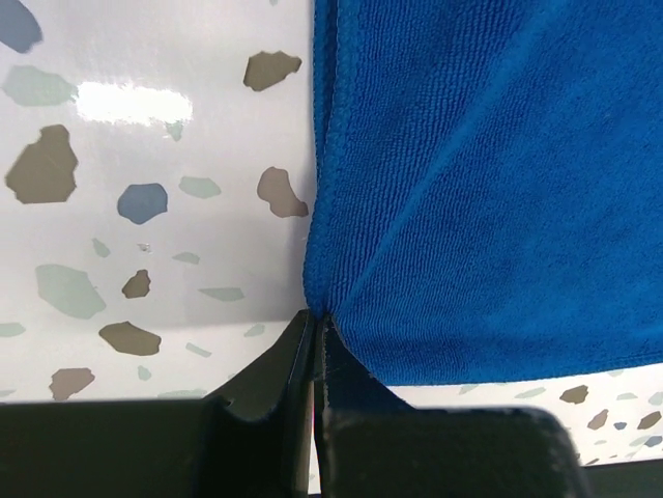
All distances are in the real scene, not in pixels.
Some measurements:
spatial distance the spot at pixel (10, 154) to the spot at pixel (79, 305):
53 millimetres
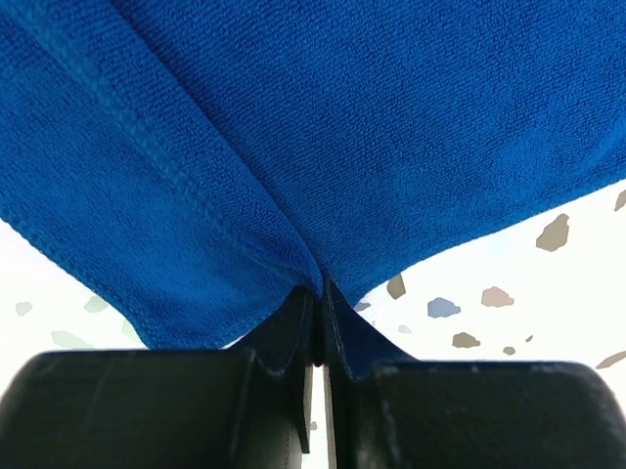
spatial distance the spot at pixel (81, 237) to the spot at pixel (348, 341):
99 millimetres
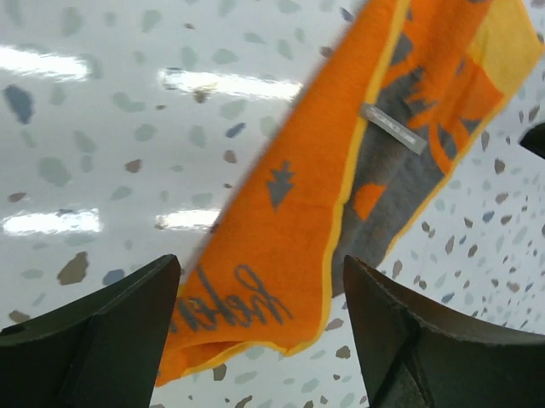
spatial distance the spot at pixel (179, 304) to the spot at pixel (431, 64):
280 millimetres
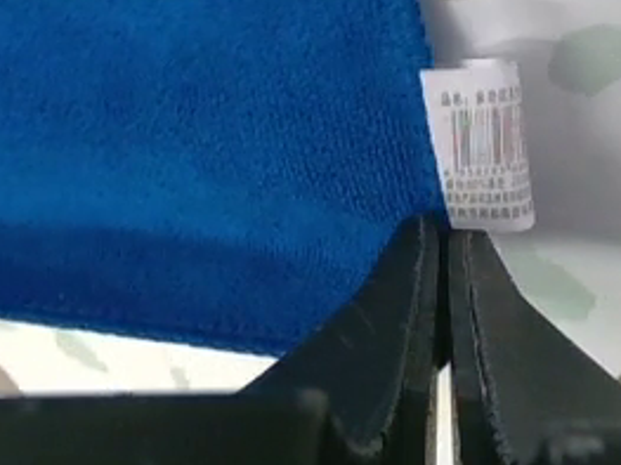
spatial distance the spot at pixel (487, 249) to the spot at pixel (29, 57):
91 millimetres
